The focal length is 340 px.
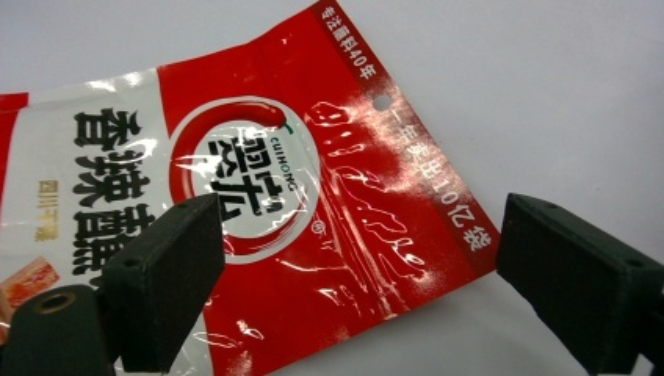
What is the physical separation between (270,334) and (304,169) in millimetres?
63

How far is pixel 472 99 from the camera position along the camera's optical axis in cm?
17.1

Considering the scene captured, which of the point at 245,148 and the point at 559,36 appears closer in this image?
the point at 245,148

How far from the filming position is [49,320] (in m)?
0.053

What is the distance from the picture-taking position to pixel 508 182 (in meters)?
0.147

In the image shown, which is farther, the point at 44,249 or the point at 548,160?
the point at 548,160

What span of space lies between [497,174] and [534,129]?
0.036 m

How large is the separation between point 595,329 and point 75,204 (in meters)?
0.162

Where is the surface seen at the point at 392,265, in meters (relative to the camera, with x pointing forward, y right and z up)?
(0.115, 0.021, -0.026)

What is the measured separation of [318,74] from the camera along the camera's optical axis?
161mm

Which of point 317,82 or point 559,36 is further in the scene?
point 559,36

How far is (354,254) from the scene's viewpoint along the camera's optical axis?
0.391 feet

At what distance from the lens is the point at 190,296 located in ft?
0.240

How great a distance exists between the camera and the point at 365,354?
0.112m

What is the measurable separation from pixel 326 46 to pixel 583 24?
162 mm

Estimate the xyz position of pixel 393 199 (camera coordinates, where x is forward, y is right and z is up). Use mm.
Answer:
(125, 23, -4)

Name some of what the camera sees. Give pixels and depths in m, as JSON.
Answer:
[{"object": "packet", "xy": [313, 195], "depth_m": 0.133}]

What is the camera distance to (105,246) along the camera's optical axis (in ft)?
0.400
